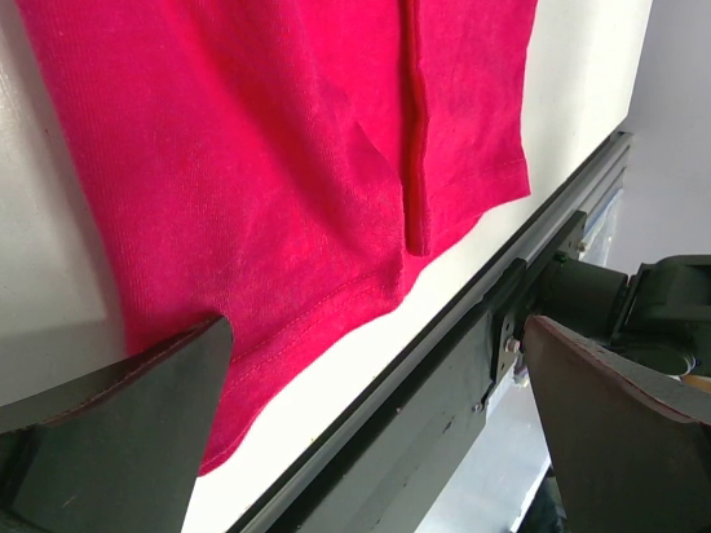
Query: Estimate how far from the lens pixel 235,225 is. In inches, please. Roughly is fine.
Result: The camera is 6 in from pixel 235,225.
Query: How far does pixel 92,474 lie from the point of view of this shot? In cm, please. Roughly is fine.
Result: About 8 cm from the camera.
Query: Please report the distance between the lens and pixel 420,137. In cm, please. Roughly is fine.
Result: Somewhere near 22 cm.
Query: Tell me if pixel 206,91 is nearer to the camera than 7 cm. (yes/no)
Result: No.
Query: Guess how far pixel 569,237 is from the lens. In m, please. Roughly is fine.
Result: Maybe 0.45 m.
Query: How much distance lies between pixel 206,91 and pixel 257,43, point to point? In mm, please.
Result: I'd say 19 mm.
